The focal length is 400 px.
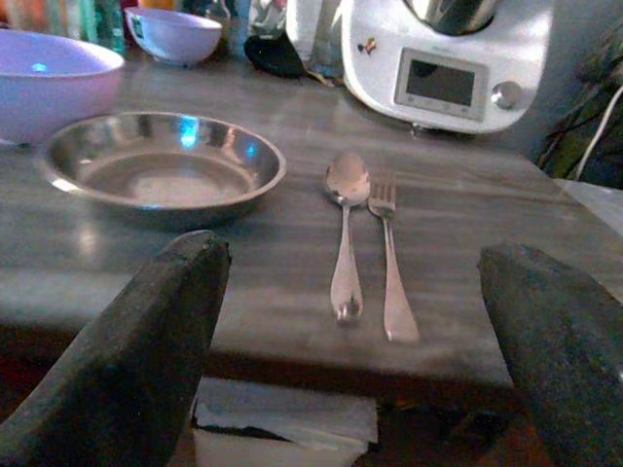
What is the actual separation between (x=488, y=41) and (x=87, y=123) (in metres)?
0.514

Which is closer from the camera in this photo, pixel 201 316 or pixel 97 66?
pixel 201 316

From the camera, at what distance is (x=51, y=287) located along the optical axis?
0.190 meters

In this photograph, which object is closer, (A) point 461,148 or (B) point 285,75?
(A) point 461,148

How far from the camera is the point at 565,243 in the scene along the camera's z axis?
1.088 ft

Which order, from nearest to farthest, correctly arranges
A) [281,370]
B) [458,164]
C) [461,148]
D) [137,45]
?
1. [281,370]
2. [458,164]
3. [461,148]
4. [137,45]

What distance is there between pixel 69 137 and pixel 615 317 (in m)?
0.297

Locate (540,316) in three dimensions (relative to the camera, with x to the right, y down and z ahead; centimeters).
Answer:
(4.5, 1.8, 7.6)

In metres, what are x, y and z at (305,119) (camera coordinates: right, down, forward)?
(-0.008, -0.134, 0.494)

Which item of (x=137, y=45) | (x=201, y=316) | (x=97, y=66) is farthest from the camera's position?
(x=137, y=45)

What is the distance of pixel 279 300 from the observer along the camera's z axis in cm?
21.1

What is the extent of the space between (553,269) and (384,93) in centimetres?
47.4

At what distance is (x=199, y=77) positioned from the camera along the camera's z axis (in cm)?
56.5

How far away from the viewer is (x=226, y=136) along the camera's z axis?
1.024ft

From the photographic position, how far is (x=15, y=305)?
0.181m

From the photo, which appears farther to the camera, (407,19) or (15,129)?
(407,19)

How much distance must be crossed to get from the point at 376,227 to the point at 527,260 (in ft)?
0.671

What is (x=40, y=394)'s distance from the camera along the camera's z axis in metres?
0.054

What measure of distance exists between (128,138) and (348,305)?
20.1 centimetres

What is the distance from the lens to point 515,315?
0.278 ft

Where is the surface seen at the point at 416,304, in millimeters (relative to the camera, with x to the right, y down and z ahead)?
(60, 45, 226)

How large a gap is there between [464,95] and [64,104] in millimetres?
460

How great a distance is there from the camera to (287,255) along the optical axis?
24.4 centimetres
